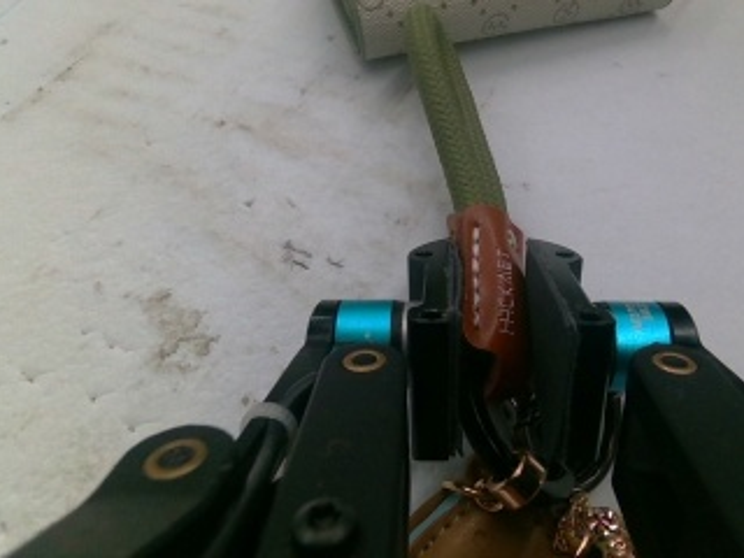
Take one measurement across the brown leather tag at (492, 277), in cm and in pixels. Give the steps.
Actual size ≈ 3.6 cm
Edges: (483, 205), (509, 396)
Size in the image = √((509 − 483)² + (396 − 205)²) = 193 px
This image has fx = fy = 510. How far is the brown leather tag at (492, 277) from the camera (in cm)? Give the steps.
Depth = focal length × actual size / size in the image = 510 × 3.6 / 193 = 9.5 cm
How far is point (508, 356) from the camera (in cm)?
8.6
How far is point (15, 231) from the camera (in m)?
0.12
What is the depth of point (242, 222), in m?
0.13
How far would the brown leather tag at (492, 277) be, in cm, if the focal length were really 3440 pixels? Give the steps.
Depth = focal length × actual size / size in the image = 3440 × 3.6 / 193 = 64.2 cm
